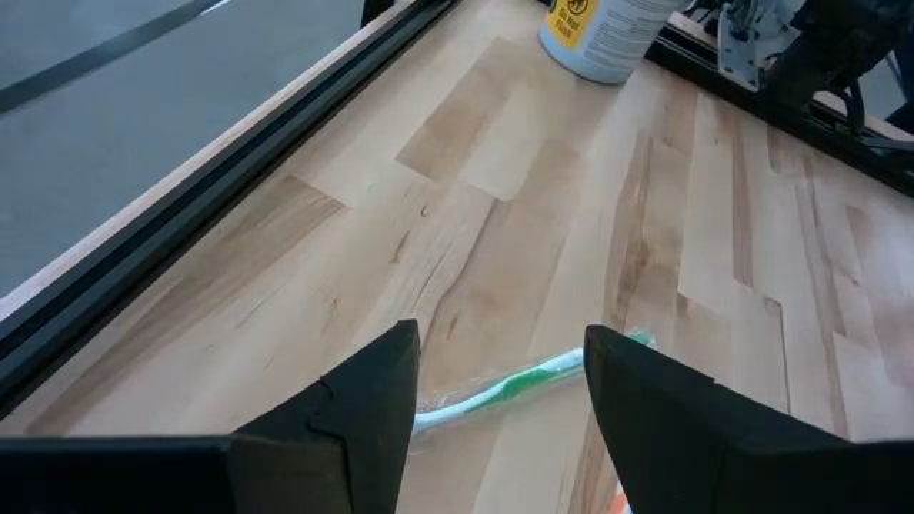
<question>Where is the green wrapped toothbrush located at <531, 384> vertically relative to where my hand is pointing, in the wrist camera image?
1) down 92 millimeters
2) up 92 millimeters</question>
<answer>1)</answer>
<question>Should the hand be moved left or right to match up with the green wrapped toothbrush located at <531, 384>?
1) left
2) right</question>
<answer>2)</answer>
<question>the depth at the green wrapped toothbrush located at <531, 384>?
1) 250 millimeters
2) 95 millimeters
3) 154 millimeters
4) 405 millimeters</question>
<answer>1)</answer>
